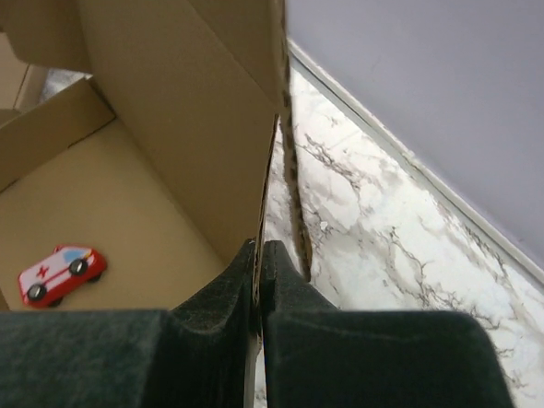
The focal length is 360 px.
Find out if the point at (128, 227) is farther than 20 centimetres from the camera
Reply YES or NO. YES
Find out if the point at (510, 297) is farther than 20 centimetres from the camera
Reply YES or NO. YES
Find out if the point at (459, 334) is farther than 6 centimetres from the camera
Reply YES or NO. NO
Find out if the point at (19, 35) is farther than 40 centimetres from the camera
Reply YES or NO. NO
Find out if the point at (492, 185) is farther than 20 centimetres from the camera
Reply YES or NO. YES
